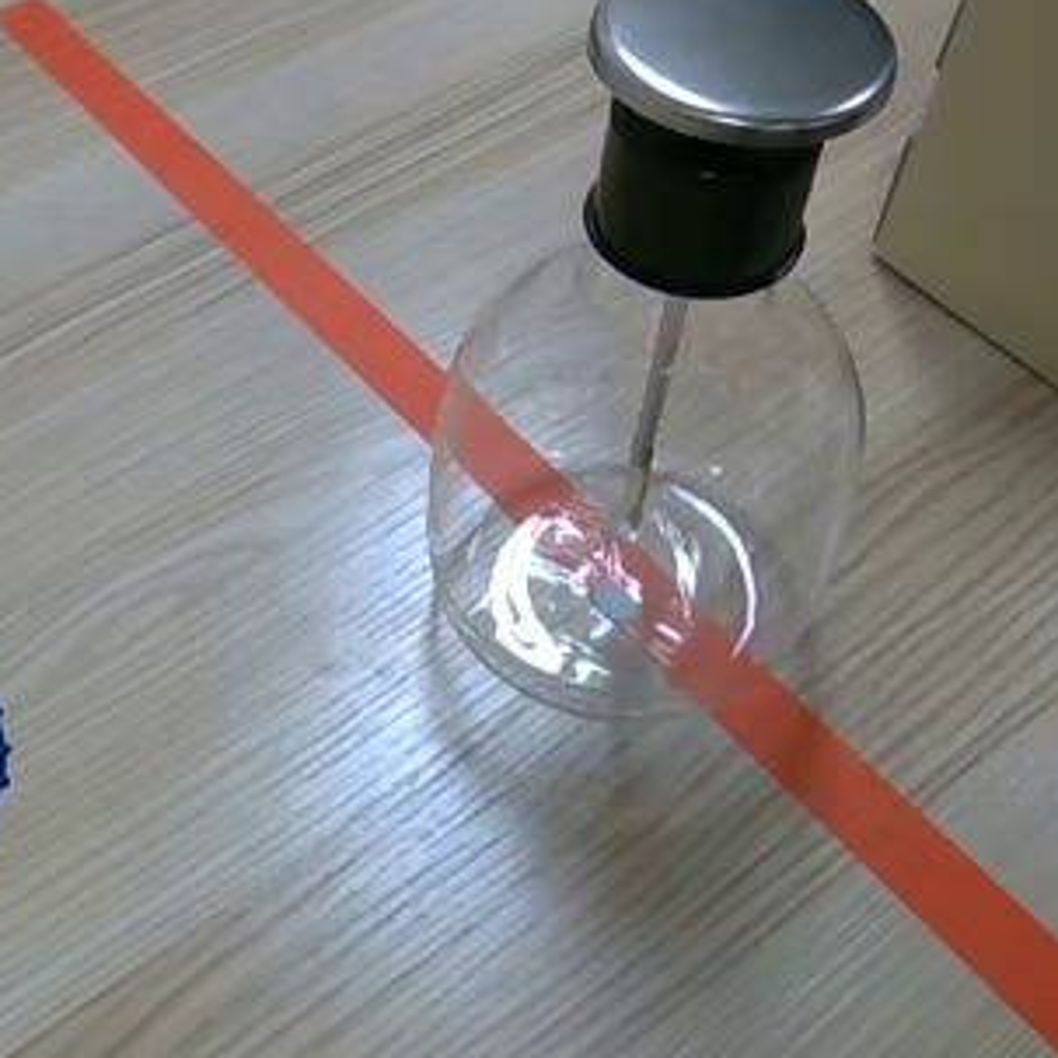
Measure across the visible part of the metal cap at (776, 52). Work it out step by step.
Physical span ≈ 4.8 cm
Endpoints: (591, 52), (895, 52)
Span in the image = 895 − 591 = 304 px
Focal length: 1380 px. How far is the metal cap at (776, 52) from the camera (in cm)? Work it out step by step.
Depth = focal length × physical span ÷ span in the image = 1380 × 4.8 ÷ 304 = 21.8 cm
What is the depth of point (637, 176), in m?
0.230
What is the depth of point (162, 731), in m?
0.327
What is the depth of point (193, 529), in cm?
35.8
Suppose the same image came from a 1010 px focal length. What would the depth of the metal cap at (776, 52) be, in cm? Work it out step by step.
Depth = focal length × physical span ÷ span in the image = 1010 × 4.8 ÷ 304 = 15.9 cm
